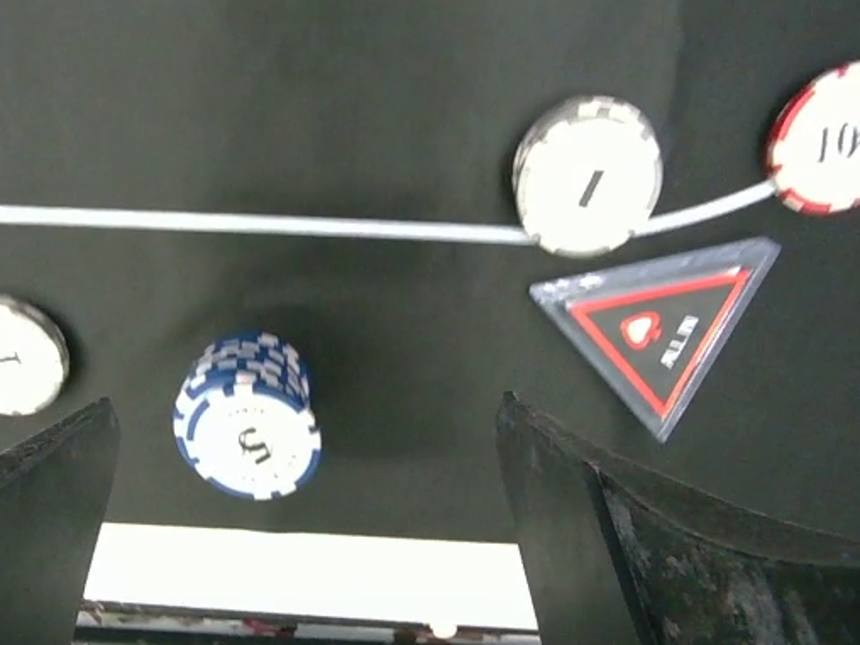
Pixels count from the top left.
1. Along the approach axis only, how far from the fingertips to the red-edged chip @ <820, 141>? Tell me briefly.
The gripper's remaining advance to be level with the red-edged chip @ <820, 141> is 7.7cm.
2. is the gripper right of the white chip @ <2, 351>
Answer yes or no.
yes
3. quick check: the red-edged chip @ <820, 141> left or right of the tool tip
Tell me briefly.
In this image, the red-edged chip @ <820, 141> sits on the gripper's right.
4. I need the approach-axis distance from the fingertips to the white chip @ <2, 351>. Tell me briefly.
Depth-wise, along the approach, the white chip @ <2, 351> lies in front of the fingers by 5.4cm.
